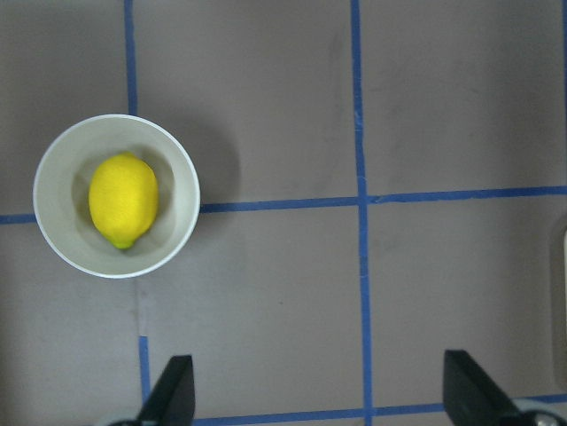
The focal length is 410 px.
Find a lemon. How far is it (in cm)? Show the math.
Location: (122, 190)
Edge pixels: (94, 226), (151, 169)
Apparent size = √((151 − 94)² + (226 − 169)²) = 81 px
True size ≈ 7.6 cm
Depth = focal length × true size / apparent size = 410 × 7.6 / 81 = 38.5 cm
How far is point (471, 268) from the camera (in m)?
0.460
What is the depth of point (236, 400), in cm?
45.8
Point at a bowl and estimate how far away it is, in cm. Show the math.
Location: (69, 161)
Edge pixels: (33, 196), (199, 196)
Apparent size = 199 − 33 = 166 px
True size ≈ 15.0 cm
Depth = focal length × true size / apparent size = 410 × 15.0 / 166 = 37.0 cm
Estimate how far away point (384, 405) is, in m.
0.463
